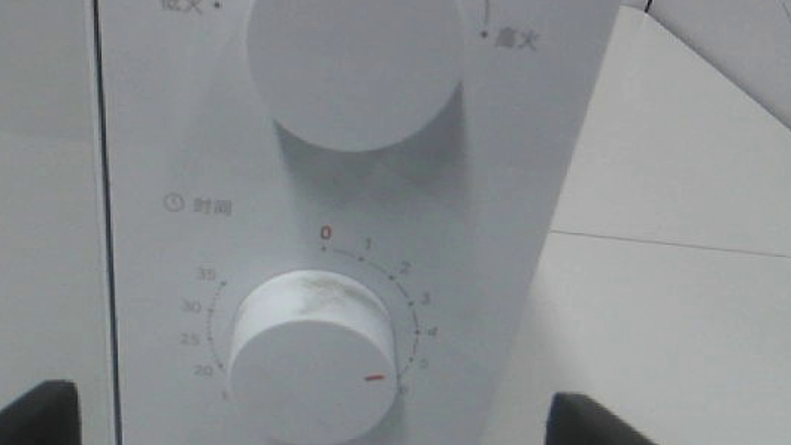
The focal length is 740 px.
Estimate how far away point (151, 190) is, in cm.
15.3
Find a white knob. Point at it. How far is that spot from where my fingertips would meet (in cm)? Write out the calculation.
Where the fingertips would meet: pixel (322, 439), depth ≈ 12.0 cm
White knob: pixel (312, 368), depth ≈ 15.5 cm
Ahead = object depth − fingertip depth = 15.5 − 12.0 = 3.5 cm
Right of the fingertips ≈ -0.2 cm
Down from the fingertips ≈ -0.6 cm
Distance = √(ahead² + right² + down²) = √(3.5² + (-0.2)² + (-0.6)²) = 3.6 cm
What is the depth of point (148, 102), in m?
0.143
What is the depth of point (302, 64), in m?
0.122
